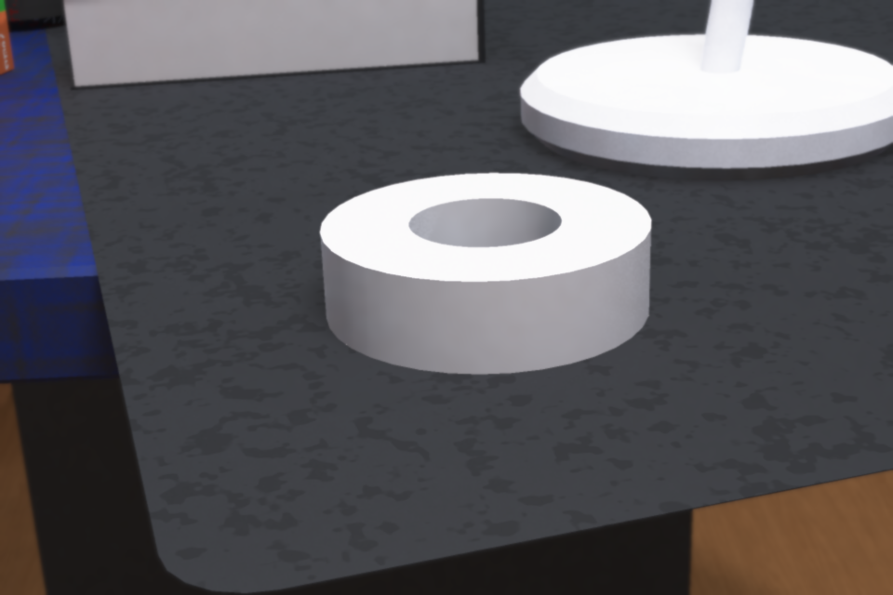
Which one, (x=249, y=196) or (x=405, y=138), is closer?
(x=249, y=196)

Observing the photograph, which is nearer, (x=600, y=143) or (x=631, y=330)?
(x=631, y=330)

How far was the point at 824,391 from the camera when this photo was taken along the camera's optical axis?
25.4 cm

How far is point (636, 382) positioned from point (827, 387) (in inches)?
1.36

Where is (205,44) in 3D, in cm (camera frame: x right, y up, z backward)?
(-8.7, 9.1, -50.3)

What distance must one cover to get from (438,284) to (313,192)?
12.4 centimetres

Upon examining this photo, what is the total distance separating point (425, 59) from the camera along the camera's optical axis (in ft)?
1.695

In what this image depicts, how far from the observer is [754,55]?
0.433 meters

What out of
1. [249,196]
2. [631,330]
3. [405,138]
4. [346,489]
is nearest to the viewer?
[346,489]

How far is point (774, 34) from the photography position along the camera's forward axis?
1.797ft

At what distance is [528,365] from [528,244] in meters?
0.026

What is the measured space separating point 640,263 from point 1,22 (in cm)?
33.5

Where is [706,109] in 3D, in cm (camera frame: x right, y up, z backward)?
(7.0, 5.0, -37.4)

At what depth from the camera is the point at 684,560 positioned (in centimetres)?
132.8

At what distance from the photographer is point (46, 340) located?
0.335 meters

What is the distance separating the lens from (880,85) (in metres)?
0.392

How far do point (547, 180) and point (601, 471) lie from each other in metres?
0.102

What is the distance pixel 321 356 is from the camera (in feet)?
0.908

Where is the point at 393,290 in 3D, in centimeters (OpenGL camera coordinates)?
(-1.0, 0.1, -26.6)

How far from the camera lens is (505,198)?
1.001ft

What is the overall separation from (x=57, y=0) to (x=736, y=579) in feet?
4.149

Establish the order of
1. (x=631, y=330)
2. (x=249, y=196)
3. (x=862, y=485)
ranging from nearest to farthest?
(x=631, y=330), (x=249, y=196), (x=862, y=485)
